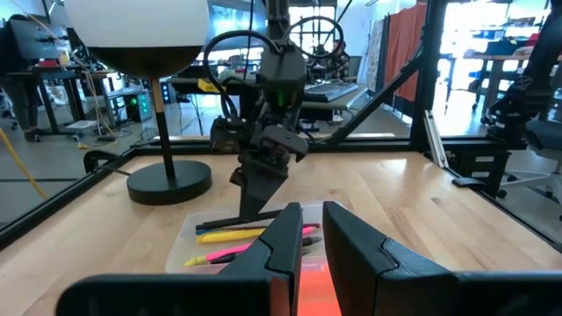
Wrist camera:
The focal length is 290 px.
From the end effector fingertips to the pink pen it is 0.273 metres.
